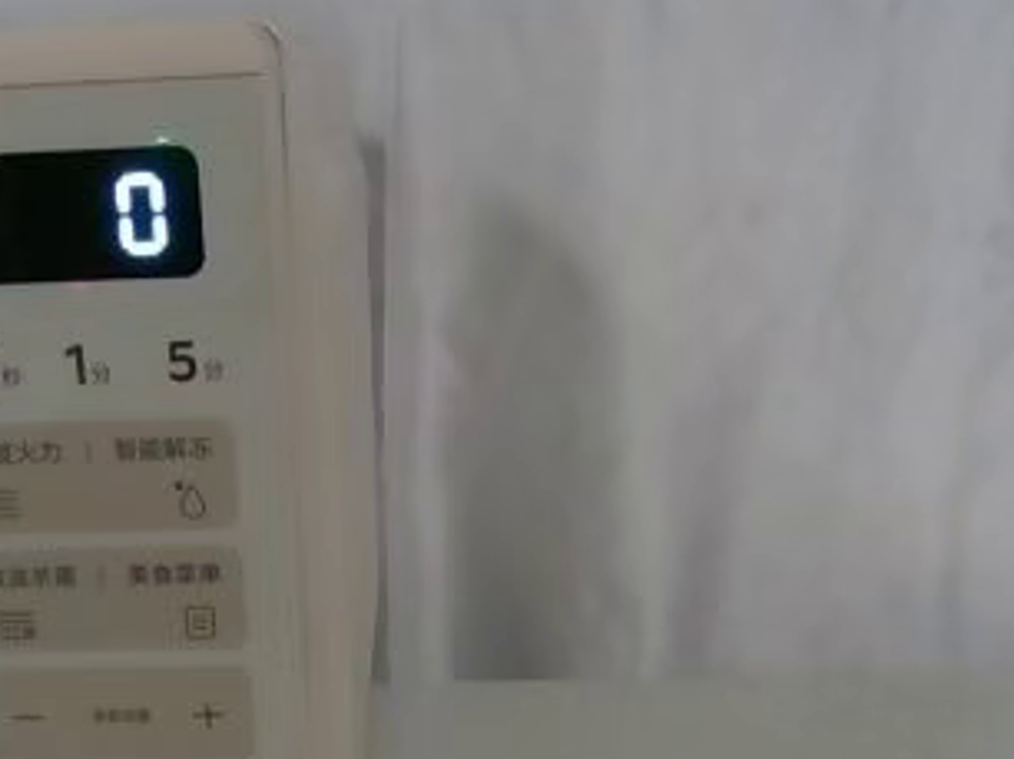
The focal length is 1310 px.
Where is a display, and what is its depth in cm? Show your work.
Pixel: (28, 213)
Edge pixels: (59, 154), (65, 280)
Size in pixels = sqrt((65 - 59)^2 + (280 - 154)^2) = 126 px
Physical size: about 2.3 cm
Depth = focal length * physical size / size in pixels = 1310 * 2.3 / 126 = 23.9 cm
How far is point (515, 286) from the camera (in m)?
0.584
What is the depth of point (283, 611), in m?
0.272
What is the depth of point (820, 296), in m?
0.578
